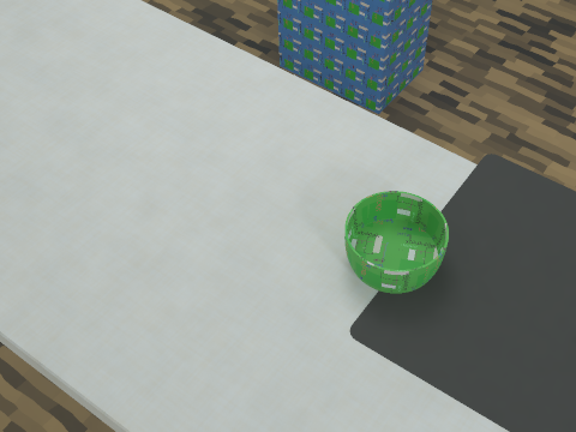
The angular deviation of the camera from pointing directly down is 40 deg.
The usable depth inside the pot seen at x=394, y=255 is 0.041 metres.
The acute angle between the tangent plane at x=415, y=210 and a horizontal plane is 85 deg.
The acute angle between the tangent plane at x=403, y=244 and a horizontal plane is 0 deg.
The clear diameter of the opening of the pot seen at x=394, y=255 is 0.106 metres.
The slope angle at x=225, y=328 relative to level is 0 deg.
